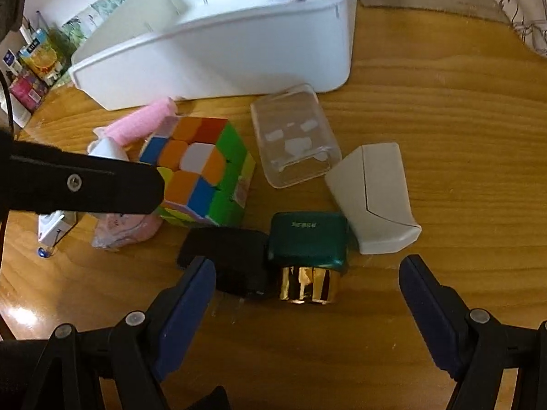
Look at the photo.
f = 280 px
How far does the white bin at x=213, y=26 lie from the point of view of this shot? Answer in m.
Approximately 0.159 metres.

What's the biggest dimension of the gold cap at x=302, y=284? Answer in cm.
I'd put the gold cap at x=302, y=284 at 2.7 centimetres.

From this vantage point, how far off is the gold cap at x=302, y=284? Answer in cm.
I'd say 12.4 centimetres.

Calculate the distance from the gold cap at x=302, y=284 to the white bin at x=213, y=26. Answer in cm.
16.6 centimetres

